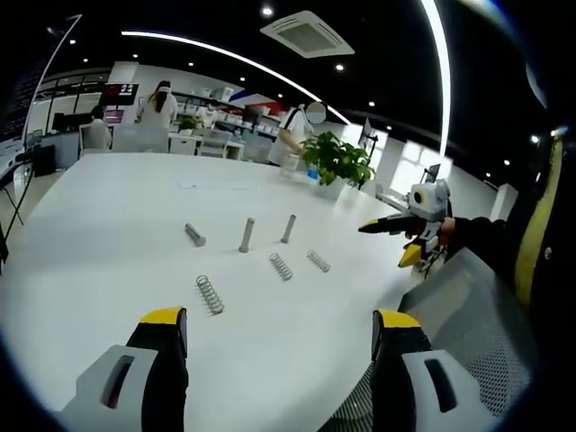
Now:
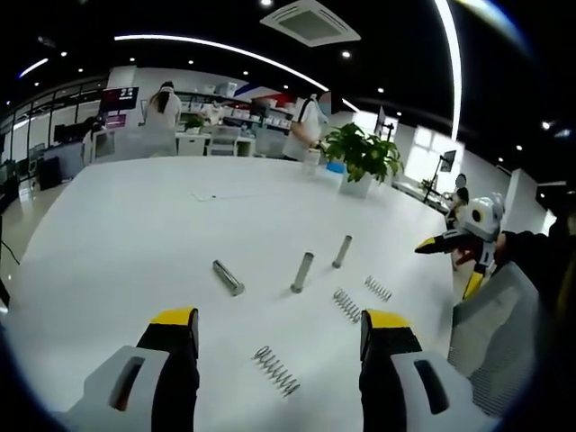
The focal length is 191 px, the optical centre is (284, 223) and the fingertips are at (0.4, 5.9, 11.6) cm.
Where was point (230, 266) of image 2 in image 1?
[198, 229]
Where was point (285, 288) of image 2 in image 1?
[235, 248]
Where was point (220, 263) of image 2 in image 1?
[189, 225]
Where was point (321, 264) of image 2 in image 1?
[271, 238]
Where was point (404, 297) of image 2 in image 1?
[344, 272]
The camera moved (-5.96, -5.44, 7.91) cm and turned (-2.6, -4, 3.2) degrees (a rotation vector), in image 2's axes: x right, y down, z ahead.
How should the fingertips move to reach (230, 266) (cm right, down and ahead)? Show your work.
Match in image 1: (198, 229)
Lens distortion: small
Corrected for the turn = (198, 229) rotated by (2.6, 4, -3.2) degrees = (214, 225)
Disparity in y = 225 - 266 = -41 px
Pixels from centre = 225 - 223 = 2 px
Depth = (focal length · move down - pixels from centre · move ahead) / disparity = (191 · (-5.44) - 2 · 7.91) / (-41) = (-1039.04 - 15.82) / (-41) = -1054.86 / (-41) = 25.7 cm
Right of the camera ≈ -7.6 cm
Down from the camera ≈ 6.1 cm
From the fingertips = (right, down, depth) - fingertips = (-7.6, 6.1, 25.7) - (0.4, 5.9, 11.6) = (-8.0, 0.2, 14.1) cm
Between the fingers? no
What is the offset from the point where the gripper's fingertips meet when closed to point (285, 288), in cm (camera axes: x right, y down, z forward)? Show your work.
Match in image 1: (235, 248)
Lens distortion: small
Corrected for the turn = (235, 248) rotated by (2.6, 4, -3.2) degrees = (250, 241)
Disparity in y = 241 - 288 = -47 px
Pixels from centre = 241 - 223 = 18 px
Depth = (focal length · move down - pixels from centre · move ahead) / disparity = (191 · (-5.44) - 18 · 7.91) / (-47) = (-1039.04 - 142.38) / (-47) = -1181.42 / (-47) = 25.1 cm
Right of the camera ≈ 0.2 cm
Down from the camera ≈ 8.9 cm
From the fingertips = (right, down, depth) - fingertips = (0.2, 8.9, 25.1) - (0.4, 5.9, 11.6) = (-0.2, 3.0, 13.5) cm
Between the fingers? no
